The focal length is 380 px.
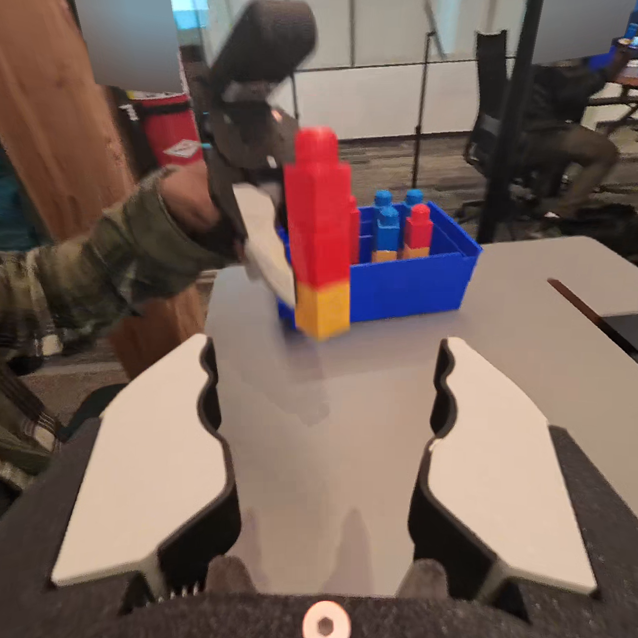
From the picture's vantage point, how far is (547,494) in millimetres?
67

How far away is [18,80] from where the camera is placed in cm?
60.9

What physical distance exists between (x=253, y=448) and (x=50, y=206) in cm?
58.9

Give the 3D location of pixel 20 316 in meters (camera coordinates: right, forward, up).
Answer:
(-0.302, 0.401, -0.002)

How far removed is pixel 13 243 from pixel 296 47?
3.43 m

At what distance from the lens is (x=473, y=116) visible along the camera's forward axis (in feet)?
16.28

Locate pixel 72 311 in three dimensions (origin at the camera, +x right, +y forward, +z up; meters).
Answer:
(-0.263, 0.421, 0.003)

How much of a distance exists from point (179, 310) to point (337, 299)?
2.109ft

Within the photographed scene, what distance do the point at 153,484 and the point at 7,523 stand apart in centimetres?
2.3

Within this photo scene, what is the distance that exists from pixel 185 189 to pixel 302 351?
0.27m

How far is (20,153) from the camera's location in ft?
2.16

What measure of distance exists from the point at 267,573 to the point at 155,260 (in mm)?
303

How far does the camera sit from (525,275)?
0.68 m

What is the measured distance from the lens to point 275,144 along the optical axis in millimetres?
309

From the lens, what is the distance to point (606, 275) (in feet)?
2.19

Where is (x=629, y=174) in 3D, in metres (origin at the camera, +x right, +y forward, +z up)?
(2.723, 3.452, 1.219)

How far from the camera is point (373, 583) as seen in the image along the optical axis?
287 millimetres

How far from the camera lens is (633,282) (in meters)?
0.64
